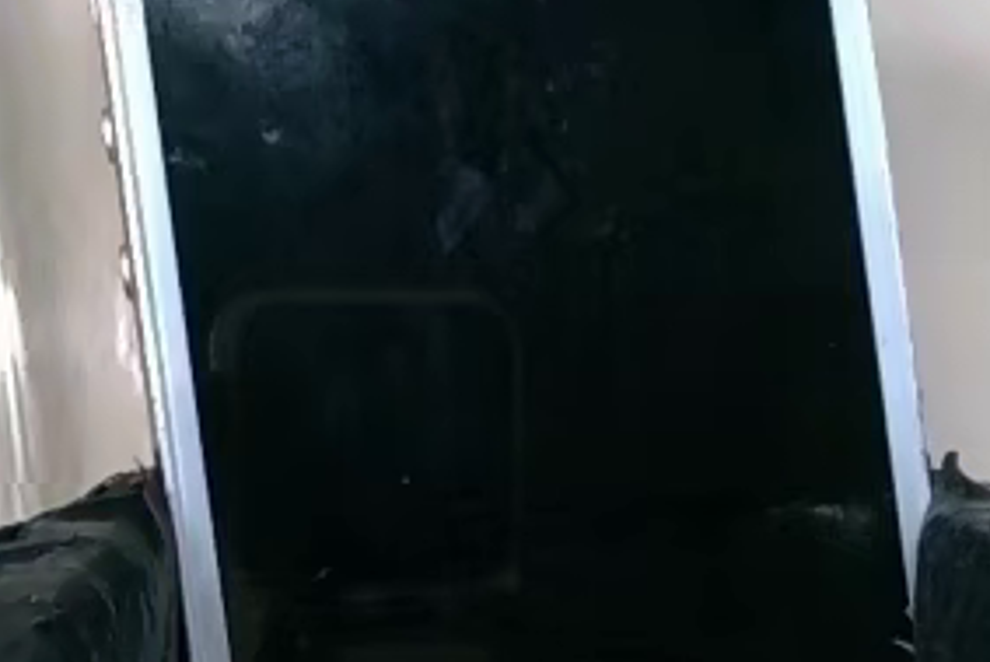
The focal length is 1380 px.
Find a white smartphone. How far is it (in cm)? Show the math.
Location: (481, 5)
Opposite edges: (175, 527), (917, 431)
Size in pixels = √((917 - 175)² + (527 - 431)²) = 748 px
Real size ≈ 5.3 cm
Depth = focal length · real size / size in pixels = 1380 · 5.3 / 748 = 9.8 cm
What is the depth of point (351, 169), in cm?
9.7
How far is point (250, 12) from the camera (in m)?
0.10
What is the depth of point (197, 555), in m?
0.09
